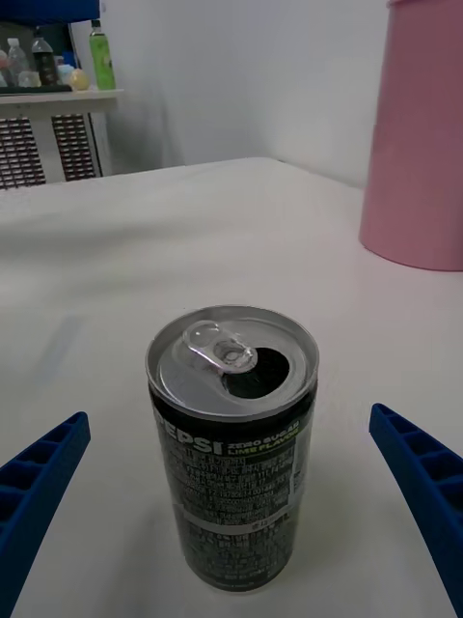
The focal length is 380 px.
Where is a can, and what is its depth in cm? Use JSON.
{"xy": [232, 439], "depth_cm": 9.7}
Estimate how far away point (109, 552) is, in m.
0.162
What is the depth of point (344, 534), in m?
0.166
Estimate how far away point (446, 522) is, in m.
0.086
